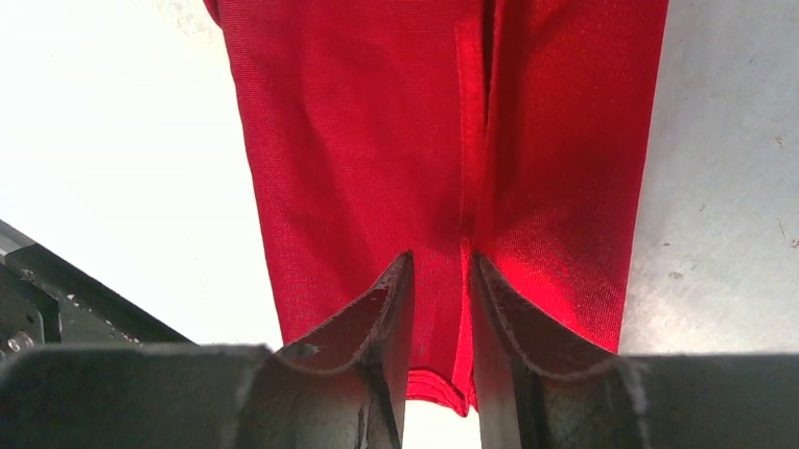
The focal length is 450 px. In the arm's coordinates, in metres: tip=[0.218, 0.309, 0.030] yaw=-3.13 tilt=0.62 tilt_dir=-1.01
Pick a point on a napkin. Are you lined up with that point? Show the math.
Napkin: pixel (356, 117)
Going straight down, the gripper lands at: (455, 245)
Offset right in the image ≈ -0.035 m
Offset up in the image ≈ 0.043 m
Image right, in the arm's axes = (cos(yaw), sin(yaw)) = (cos(-3.13), sin(-3.13)) = (-1.000, -0.012)
Image up, in the arm's axes = (-sin(yaw), cos(yaw)) = (0.012, -1.000)
Move = offset right · image right + offset up · image up = -0.035 · (-1.000, -0.012) + 0.043 · (0.012, -1.000) = (0.036, -0.043) m
Goal = tip + move = (0.218, 0.309) + (0.036, -0.043) = (0.254, 0.266) m
Distance to move = √(0.036² + (-0.043)²) = 0.056 m
Lined up (within 0.02 m)? 0.056 ≥ 0.02, so no
